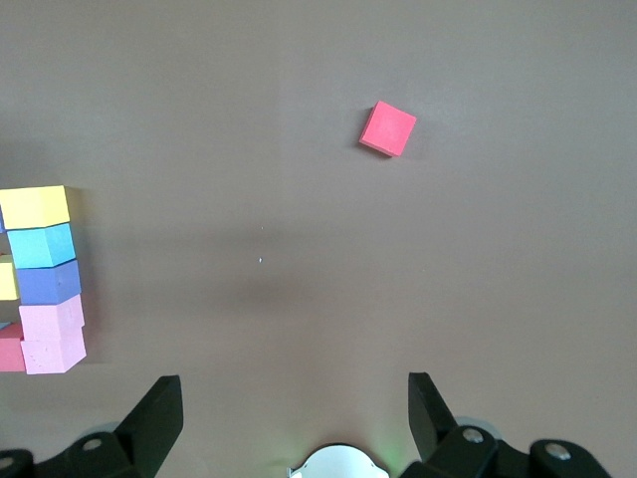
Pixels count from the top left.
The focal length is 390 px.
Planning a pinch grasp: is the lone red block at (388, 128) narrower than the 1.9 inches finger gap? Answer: No
